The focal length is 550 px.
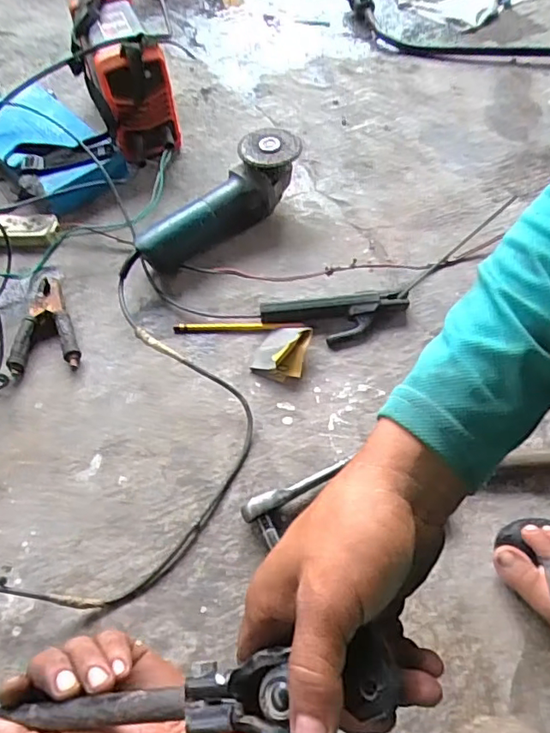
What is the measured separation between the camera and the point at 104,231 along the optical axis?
32.11 inches

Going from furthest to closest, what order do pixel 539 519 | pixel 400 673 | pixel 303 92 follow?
pixel 303 92 > pixel 539 519 > pixel 400 673

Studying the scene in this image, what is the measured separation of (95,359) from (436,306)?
0.456 m

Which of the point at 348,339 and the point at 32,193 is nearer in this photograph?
the point at 348,339

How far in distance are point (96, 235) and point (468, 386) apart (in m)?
0.684

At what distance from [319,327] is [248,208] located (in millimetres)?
232

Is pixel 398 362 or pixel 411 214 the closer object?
pixel 398 362

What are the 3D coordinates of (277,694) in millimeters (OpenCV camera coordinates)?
(1, 148, 250)

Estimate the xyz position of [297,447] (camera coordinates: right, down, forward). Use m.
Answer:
(0.026, 0.093, 0.638)

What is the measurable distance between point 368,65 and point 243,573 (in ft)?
3.249

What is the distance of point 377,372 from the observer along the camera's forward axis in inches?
27.13

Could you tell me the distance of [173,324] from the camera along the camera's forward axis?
2.424ft

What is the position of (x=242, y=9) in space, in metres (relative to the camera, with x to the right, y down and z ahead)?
(-0.069, -0.769, 1.195)

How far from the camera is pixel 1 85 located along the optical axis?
105.6 cm

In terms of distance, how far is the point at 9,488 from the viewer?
62.6 cm

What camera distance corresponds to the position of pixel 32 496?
2.035 ft

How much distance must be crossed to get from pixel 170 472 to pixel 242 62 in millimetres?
849

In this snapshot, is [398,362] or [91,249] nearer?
[398,362]

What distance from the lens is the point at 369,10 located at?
123.6cm

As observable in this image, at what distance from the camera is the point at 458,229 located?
827 millimetres

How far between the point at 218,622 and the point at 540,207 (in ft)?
1.498

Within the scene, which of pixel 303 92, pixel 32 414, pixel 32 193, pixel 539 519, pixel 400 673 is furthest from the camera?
pixel 303 92

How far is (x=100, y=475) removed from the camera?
630 mm
